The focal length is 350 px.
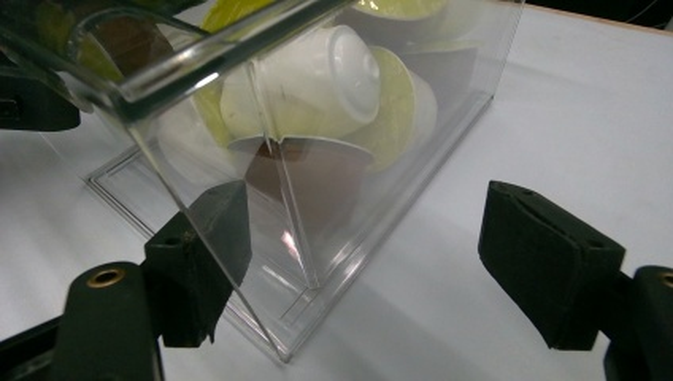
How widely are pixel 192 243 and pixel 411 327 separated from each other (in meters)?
0.093

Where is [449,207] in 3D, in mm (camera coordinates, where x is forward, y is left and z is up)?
(164, -54, -8)

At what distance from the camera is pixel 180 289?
6.8 cm

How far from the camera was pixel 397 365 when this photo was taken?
0.399 ft

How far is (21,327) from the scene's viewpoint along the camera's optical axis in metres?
0.137

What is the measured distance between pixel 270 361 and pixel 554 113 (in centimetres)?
20.2

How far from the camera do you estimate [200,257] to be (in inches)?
2.79

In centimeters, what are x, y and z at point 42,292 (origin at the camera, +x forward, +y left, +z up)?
(15.0, 12.8, -4.5)

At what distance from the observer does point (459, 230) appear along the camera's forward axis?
15.6 cm

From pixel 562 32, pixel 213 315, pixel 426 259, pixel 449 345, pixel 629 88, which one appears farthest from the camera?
pixel 562 32

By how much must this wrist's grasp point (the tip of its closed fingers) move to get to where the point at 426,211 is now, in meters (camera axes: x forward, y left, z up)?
(0.051, -0.034, -0.004)

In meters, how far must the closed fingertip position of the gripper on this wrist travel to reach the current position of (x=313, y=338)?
0.055

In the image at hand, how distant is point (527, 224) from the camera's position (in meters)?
0.080

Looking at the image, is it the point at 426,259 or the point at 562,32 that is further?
the point at 562,32

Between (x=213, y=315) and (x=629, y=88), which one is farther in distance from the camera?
(x=629, y=88)

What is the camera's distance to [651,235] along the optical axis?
0.148 meters

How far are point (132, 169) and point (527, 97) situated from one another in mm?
240

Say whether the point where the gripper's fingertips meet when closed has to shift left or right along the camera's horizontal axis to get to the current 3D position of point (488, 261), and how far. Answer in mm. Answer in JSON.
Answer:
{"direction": "right", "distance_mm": 33}

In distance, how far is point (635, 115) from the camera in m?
0.197

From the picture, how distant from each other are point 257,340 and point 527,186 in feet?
0.468

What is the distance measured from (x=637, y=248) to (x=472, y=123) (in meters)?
0.096

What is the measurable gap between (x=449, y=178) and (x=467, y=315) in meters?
0.070

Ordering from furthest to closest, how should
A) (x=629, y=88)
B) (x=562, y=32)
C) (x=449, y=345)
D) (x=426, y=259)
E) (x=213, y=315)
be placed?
(x=562, y=32), (x=629, y=88), (x=426, y=259), (x=449, y=345), (x=213, y=315)

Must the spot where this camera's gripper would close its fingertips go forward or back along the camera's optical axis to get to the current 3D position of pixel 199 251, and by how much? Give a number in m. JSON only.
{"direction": "back", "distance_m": 0.042}

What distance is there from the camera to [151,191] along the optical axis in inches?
7.22

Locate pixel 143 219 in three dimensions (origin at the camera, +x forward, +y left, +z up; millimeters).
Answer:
(171, 96, -15)
